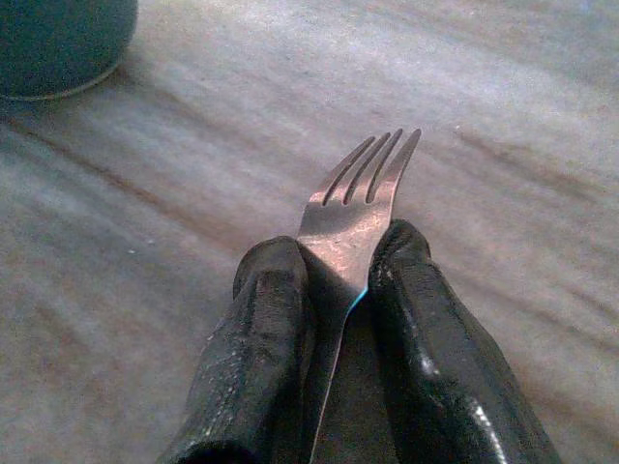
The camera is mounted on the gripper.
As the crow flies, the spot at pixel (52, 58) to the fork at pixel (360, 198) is 10 cm.
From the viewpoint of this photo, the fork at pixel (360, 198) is 11 cm away.
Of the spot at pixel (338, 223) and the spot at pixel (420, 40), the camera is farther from the spot at pixel (420, 40).
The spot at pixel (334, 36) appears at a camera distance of 16 cm.
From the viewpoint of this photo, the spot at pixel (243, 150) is 12 cm away.
